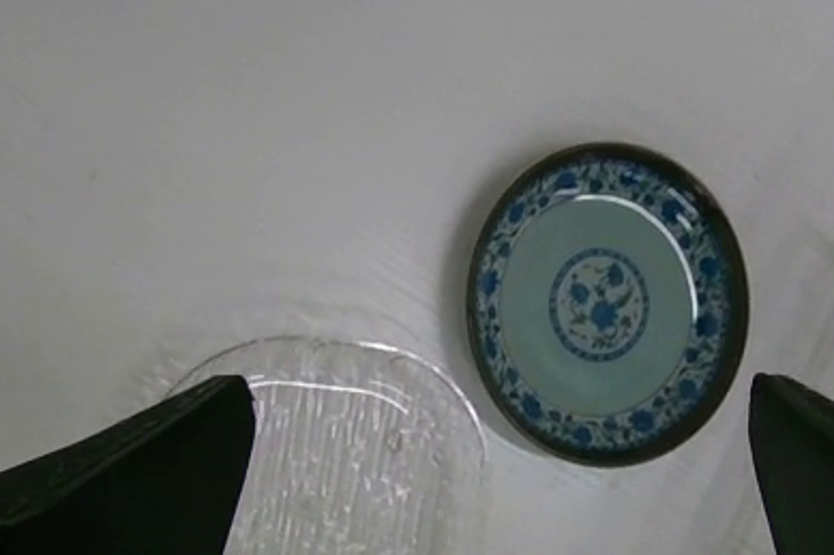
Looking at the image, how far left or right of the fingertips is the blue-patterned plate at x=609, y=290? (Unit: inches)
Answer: 1.8 in right, approximately.
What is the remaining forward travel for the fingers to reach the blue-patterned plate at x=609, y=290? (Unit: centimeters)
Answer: Estimated 17.6 cm.
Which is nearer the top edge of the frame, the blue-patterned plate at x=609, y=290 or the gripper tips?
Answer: The blue-patterned plate at x=609, y=290 is nearer the top of the frame than the gripper tips.
